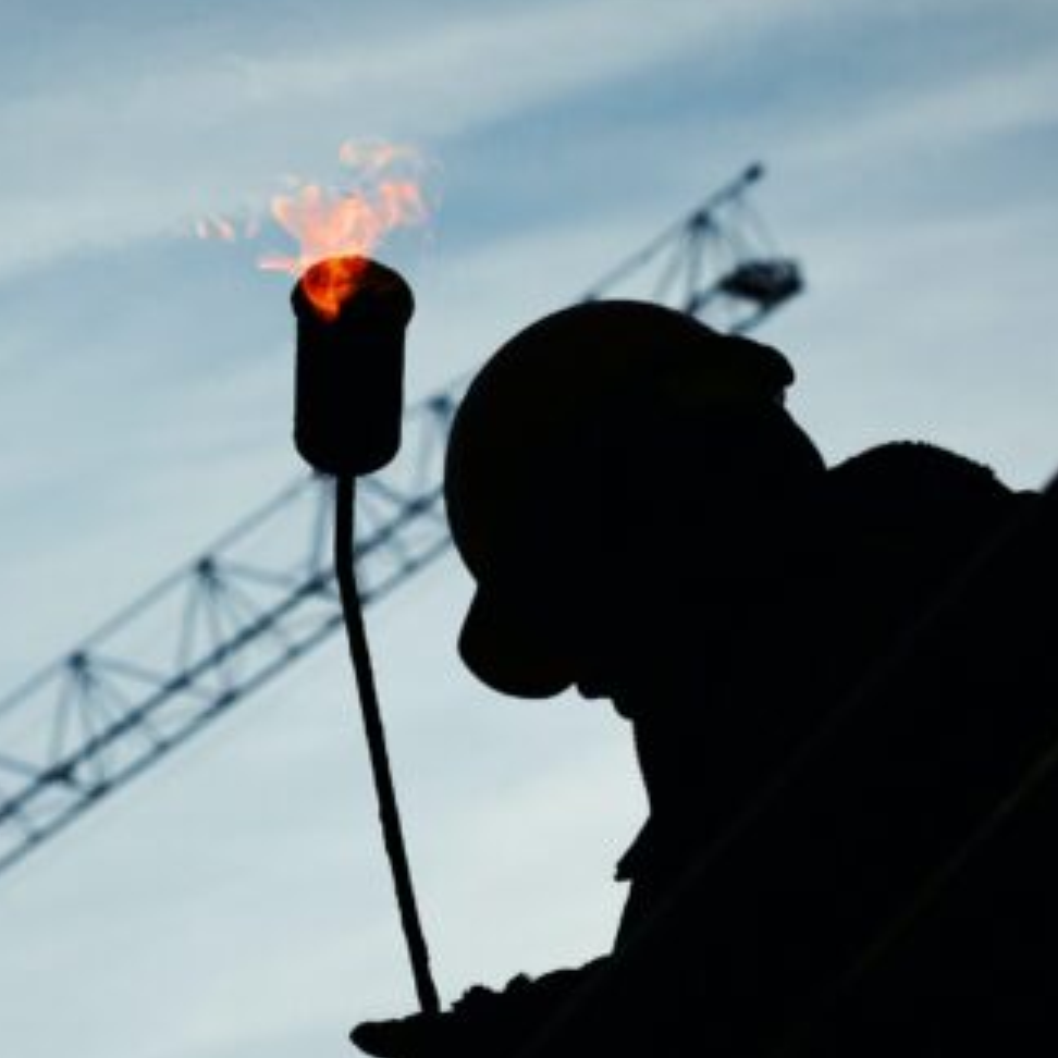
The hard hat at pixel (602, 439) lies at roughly 2.58 metres from the camera.
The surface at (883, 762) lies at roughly 1.49 metres from the camera.
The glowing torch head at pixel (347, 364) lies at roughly 2.23 metres from the camera.
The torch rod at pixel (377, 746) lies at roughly 2.44 metres from the camera.
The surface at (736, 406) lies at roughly 2.54 metres from the camera.
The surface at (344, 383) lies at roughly 2.23 metres from the camera.
